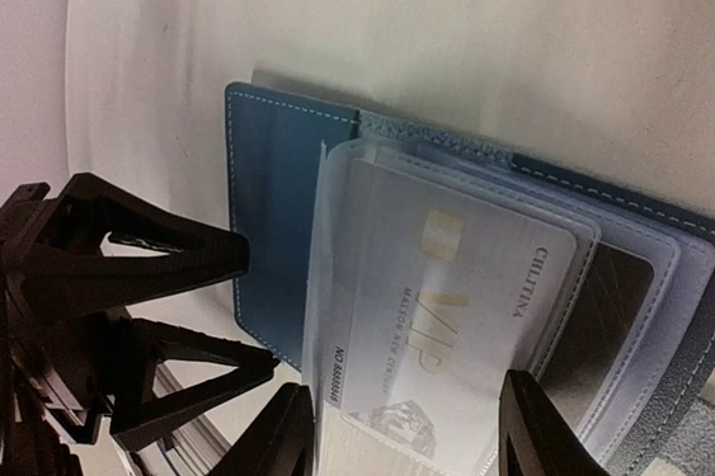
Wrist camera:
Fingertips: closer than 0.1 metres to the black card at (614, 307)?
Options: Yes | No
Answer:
Yes
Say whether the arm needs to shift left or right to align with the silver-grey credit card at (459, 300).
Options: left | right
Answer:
right
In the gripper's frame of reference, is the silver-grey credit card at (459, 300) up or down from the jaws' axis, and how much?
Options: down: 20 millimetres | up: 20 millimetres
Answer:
up: 20 millimetres
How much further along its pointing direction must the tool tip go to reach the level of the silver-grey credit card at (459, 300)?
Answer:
15 millimetres.
